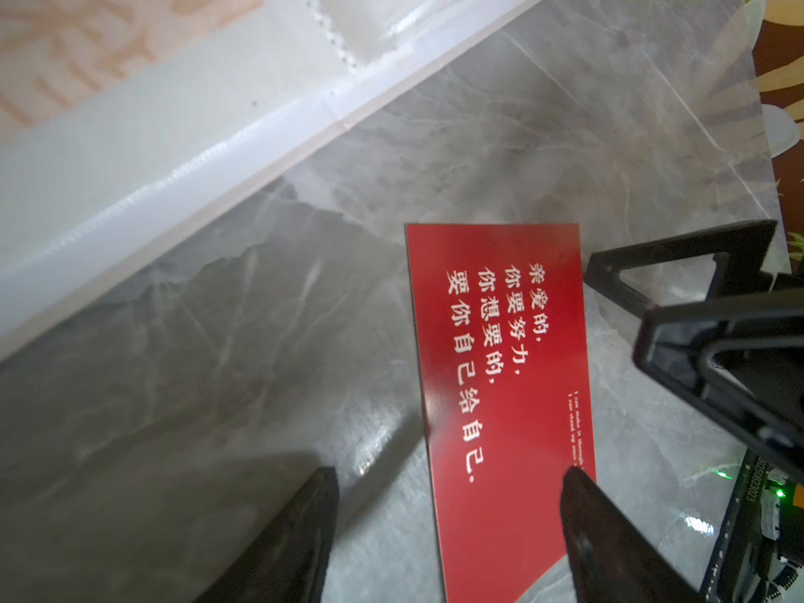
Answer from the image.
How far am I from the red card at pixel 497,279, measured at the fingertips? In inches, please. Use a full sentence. Distance from the claw tips to the red card at pixel 497,279 is estimated at 2.9 in.
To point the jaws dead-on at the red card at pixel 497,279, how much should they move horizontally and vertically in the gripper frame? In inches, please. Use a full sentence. Aligning the claw with the red card at pixel 497,279 in the end effector's frame takes 0.8 in to the right and 1.3 in up.
